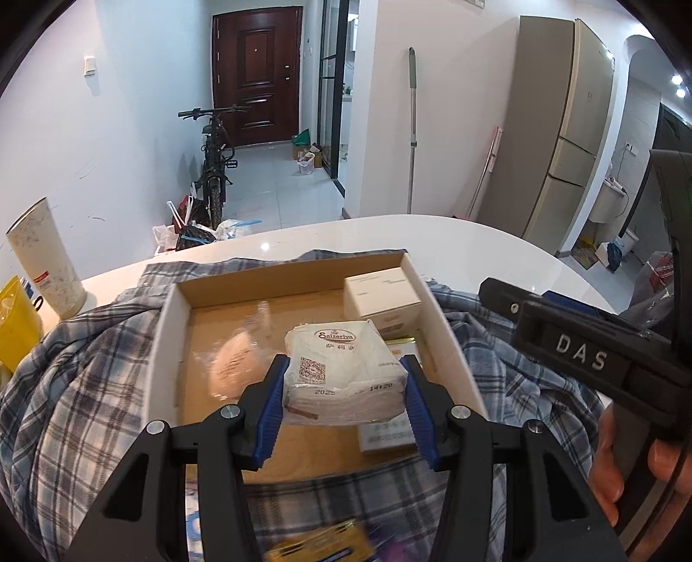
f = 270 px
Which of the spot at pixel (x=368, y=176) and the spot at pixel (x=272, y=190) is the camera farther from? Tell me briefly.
The spot at pixel (x=272, y=190) is further away.
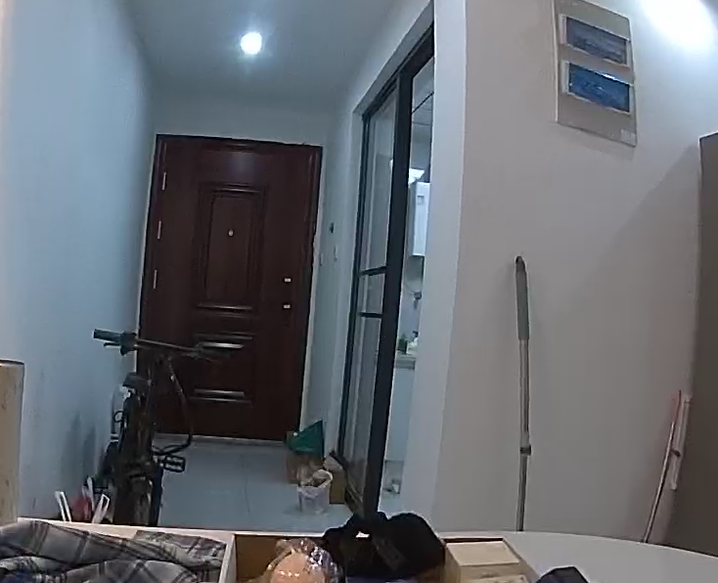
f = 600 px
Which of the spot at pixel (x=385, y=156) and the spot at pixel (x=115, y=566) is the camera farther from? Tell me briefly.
The spot at pixel (x=385, y=156) is further away.
